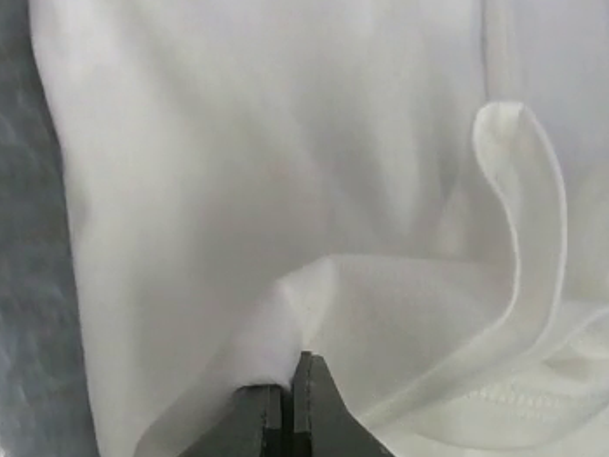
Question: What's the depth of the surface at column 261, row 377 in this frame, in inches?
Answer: 4.9 in

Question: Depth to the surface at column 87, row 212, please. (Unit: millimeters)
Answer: 211 mm

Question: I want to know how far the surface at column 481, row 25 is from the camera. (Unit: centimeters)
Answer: 25.5 cm

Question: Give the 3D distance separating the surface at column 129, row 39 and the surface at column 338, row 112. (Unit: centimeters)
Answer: 7.1 cm

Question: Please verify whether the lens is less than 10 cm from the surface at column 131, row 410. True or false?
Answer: False

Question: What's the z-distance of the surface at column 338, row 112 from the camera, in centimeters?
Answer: 23.4 cm

